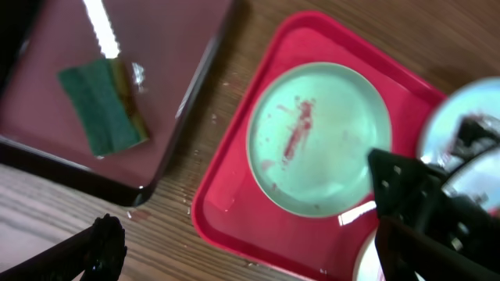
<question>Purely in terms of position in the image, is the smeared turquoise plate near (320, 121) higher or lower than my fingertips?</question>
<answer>higher</answer>
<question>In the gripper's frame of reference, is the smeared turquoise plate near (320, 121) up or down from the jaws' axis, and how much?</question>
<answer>down 1.8 in</answer>
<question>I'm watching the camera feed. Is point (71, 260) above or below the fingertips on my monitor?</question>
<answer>below</answer>
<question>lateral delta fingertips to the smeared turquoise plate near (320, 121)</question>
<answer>right 3.5 in</answer>
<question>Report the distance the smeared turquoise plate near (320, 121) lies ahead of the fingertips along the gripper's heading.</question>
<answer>approximately 8.9 in</answer>
